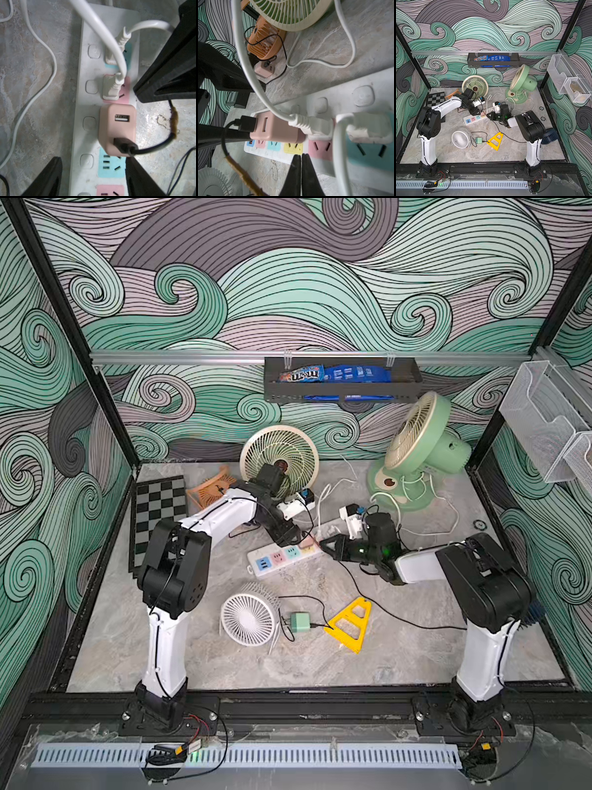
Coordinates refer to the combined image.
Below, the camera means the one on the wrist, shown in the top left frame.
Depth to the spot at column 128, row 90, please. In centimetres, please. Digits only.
14.3
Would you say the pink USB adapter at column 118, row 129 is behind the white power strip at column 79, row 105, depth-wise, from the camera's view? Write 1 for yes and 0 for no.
0
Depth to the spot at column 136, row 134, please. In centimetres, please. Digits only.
17.2
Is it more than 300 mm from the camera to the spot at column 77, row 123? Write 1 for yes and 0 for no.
0
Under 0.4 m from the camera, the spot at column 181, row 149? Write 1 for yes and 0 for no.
1
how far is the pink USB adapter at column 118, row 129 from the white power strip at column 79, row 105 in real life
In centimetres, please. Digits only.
5.8
